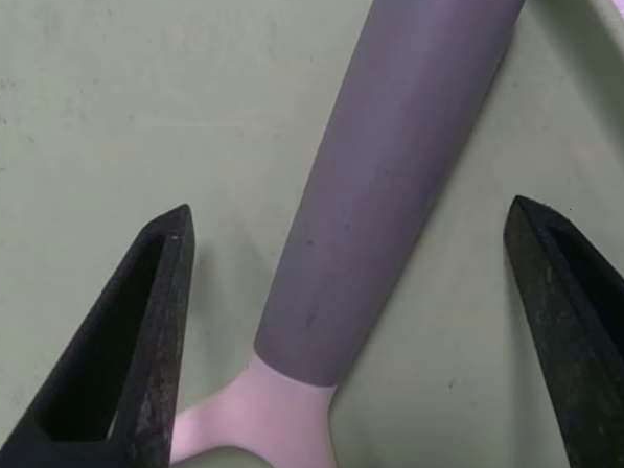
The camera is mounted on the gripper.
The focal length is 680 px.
What is the distance between the camera and the peeler at pixel (x=386, y=158)? Give it in millimeters.

~120 millimeters.

How far back from the lens is the spot at pixel (x=542, y=430)? Give it in millimeters.

~143 millimeters.

what depth is the spot at pixel (x=236, y=429) at
Give it in millimeters.

~136 millimeters.

Does the gap between the lens and the spot at pixel (x=511, y=467) exceed 100 millimeters?

Yes.

How much distance separates the camera from the spot at pixel (x=440, y=38)? Give it in millimeters.

~113 millimeters.

Now find how far the spot at pixel (x=158, y=130) is from the peeler at pixel (x=386, y=158). Give it in millimeters.

~60 millimeters.

